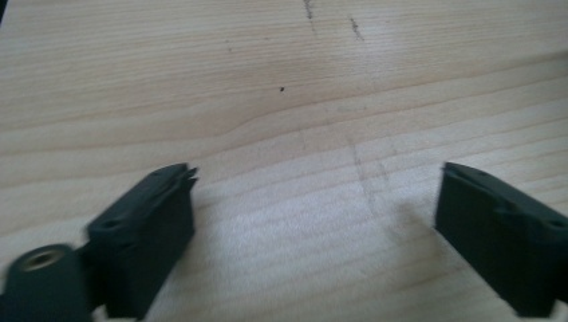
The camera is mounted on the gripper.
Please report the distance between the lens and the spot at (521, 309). 63 millimeters
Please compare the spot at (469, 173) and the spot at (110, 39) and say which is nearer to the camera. the spot at (469, 173)
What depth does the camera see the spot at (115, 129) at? 118 millimeters
